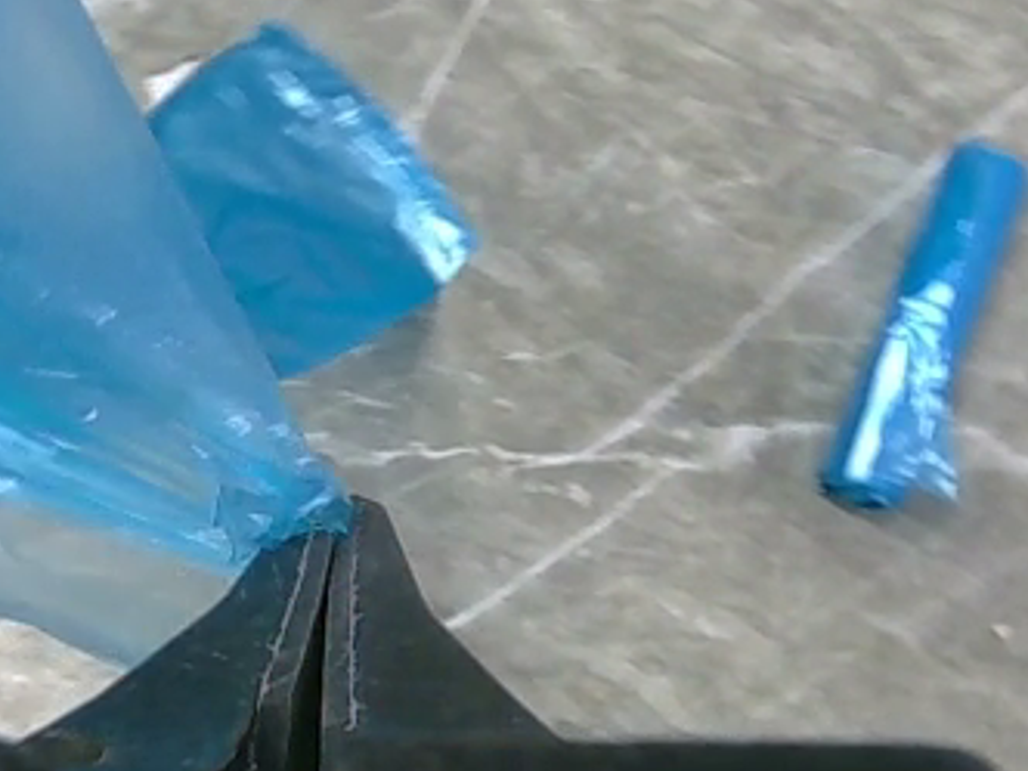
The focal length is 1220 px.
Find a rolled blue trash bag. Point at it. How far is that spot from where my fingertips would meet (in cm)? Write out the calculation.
Where the fingertips would meet: pixel (338, 522), depth ≈ 14.9 cm
Rolled blue trash bag: pixel (924, 370), depth ≈ 37.8 cm
Ahead = object depth - fingertip depth = 37.8 - 14.9 = 22.9 cm
Right of the fingertips ≈ 17.4 cm
Down from the fingertips ≈ -1.9 cm
Straight-line distance = √(ahead² + right² + down²) = √(22.9² + 17.4² + (-1.9)²) = 28.8 cm
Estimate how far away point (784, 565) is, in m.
0.40
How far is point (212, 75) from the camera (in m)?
0.42
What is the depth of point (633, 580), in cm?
39.8
